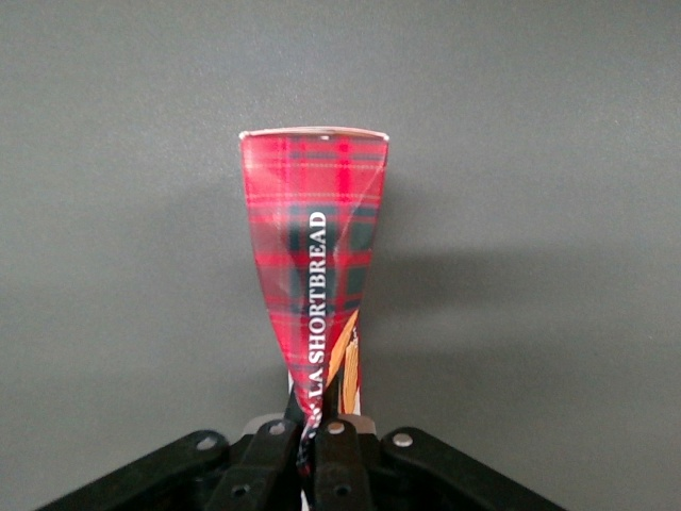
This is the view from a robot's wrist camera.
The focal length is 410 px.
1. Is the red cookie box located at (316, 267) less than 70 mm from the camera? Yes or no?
No
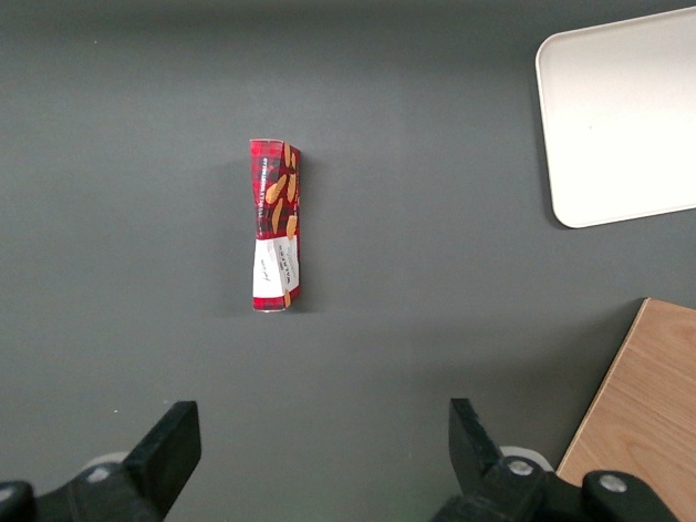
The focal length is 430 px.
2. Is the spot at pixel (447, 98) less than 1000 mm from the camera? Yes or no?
Yes
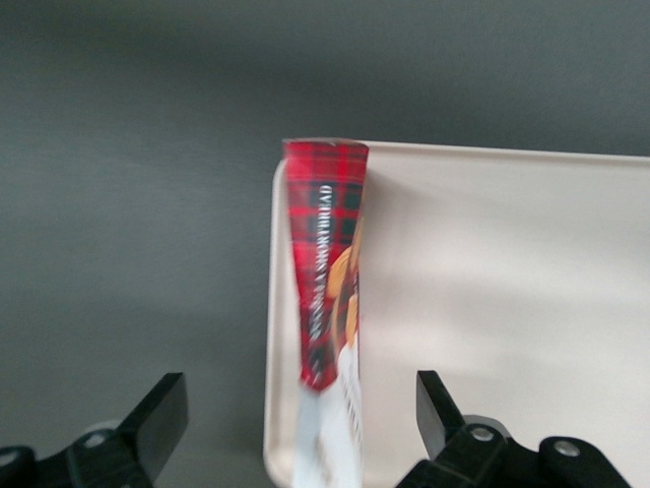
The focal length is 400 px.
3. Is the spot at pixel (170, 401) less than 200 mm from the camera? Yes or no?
Yes
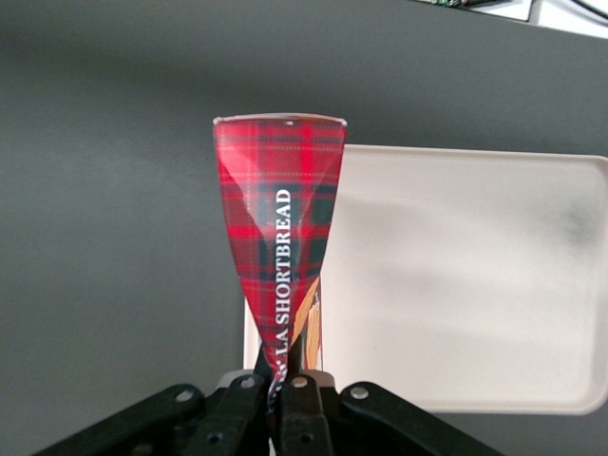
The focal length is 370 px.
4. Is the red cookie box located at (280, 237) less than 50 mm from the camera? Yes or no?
No
